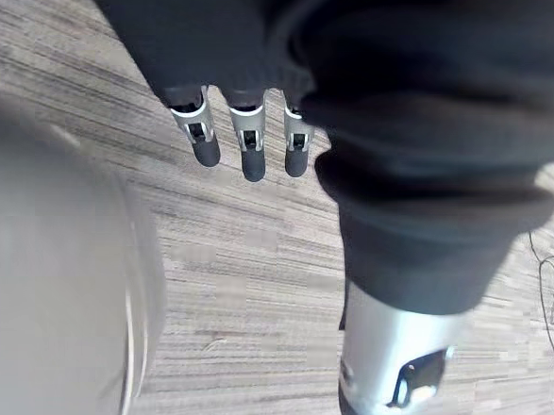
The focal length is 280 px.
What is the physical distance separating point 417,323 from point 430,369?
18 mm

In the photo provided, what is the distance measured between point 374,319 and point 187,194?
1.737 feet

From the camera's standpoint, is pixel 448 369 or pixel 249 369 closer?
pixel 249 369

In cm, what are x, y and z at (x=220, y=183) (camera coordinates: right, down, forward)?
(-11.8, -4.9, 59.5)

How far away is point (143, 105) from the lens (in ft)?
1.742

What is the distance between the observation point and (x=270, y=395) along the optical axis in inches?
24.52

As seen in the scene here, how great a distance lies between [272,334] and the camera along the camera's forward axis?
0.636m

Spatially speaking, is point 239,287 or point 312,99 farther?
point 239,287

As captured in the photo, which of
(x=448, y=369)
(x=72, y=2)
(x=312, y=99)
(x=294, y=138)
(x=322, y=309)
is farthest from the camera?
(x=448, y=369)

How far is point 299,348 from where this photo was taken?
26.31 inches

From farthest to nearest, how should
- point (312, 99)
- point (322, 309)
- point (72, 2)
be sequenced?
1. point (322, 309)
2. point (72, 2)
3. point (312, 99)

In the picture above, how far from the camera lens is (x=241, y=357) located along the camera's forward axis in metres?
0.596

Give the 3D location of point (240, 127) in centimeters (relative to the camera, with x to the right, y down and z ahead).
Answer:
(-2.1, -4.6, 16.5)

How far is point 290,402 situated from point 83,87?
75.6cm

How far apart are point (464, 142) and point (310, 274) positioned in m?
0.676

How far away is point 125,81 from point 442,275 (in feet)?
1.976

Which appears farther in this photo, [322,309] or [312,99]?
[322,309]

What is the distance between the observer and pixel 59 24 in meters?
0.478

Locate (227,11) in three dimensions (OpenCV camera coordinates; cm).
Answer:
(-1.1, -4.5, 6.6)

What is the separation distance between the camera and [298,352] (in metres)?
0.668

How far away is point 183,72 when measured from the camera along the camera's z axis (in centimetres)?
9.1

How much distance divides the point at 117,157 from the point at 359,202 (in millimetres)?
539

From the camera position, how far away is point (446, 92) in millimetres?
49
